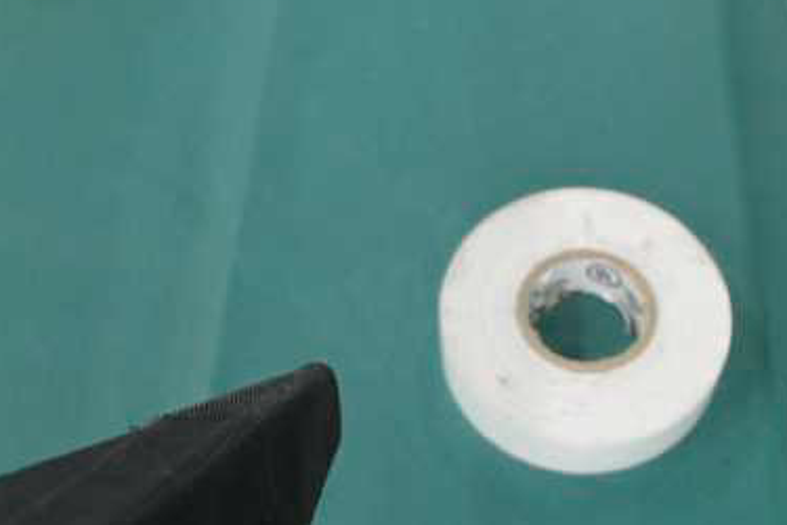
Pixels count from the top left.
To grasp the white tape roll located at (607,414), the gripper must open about 7.3 cm.
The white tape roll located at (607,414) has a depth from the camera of 33.3 cm.
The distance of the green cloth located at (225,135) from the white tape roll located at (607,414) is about 13.8 cm.
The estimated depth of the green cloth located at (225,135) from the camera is 38.0 cm.
